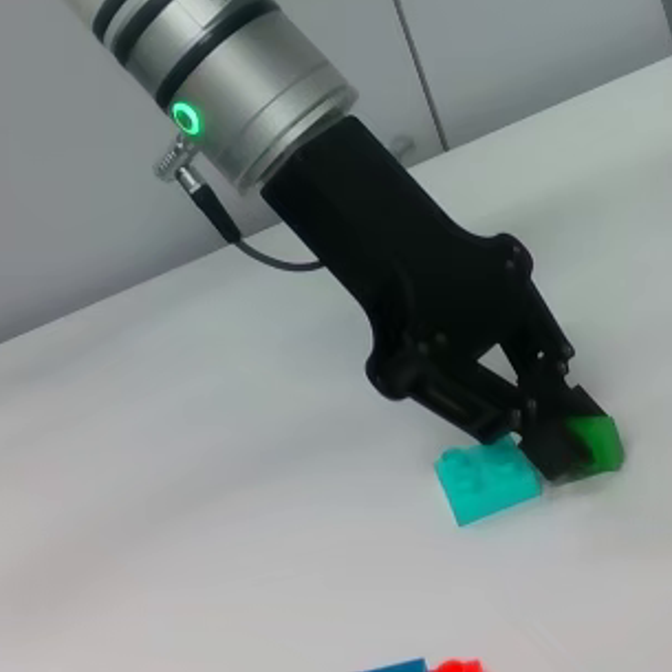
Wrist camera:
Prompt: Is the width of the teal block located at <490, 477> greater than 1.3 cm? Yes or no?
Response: yes

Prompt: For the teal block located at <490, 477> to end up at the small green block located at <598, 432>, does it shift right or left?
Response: right

